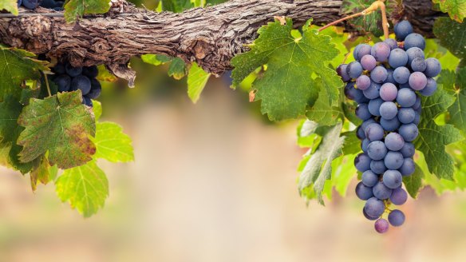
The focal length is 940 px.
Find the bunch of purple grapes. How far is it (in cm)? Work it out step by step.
Location: (388, 117)
Endpoints: (378, 232), (399, 22)
Size in pixels = √((399 − 378)² + (232 − 22)²) = 211 px
True size ≈ 18.3 cm
Depth = focal length × true size / size in pixels = 940 × 18.3 / 211 = 81.5 cm
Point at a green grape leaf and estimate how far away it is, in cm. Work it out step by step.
Location: (288, 69)
Endpoints: (231, 62), (339, 77)
Size in pixels = √((339 − 231)² + (77 − 62)²) = 109 px
True size ≈ 9.7 cm
Depth = focal length × true size / size in pixels = 940 × 9.7 / 109 = 83.7 cm
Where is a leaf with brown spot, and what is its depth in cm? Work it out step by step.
Location: (57, 130)
Endpoints: (17, 122), (94, 135)
Size in pixels = √((94 − 17)² + (135 − 122)²) = 78 px
True size ≈ 6.7 cm
Depth = focal length × true size / size in pixels = 940 × 6.7 / 78 = 80.7 cm
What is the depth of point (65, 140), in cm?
81.3
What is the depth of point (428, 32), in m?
0.930
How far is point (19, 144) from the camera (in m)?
0.798
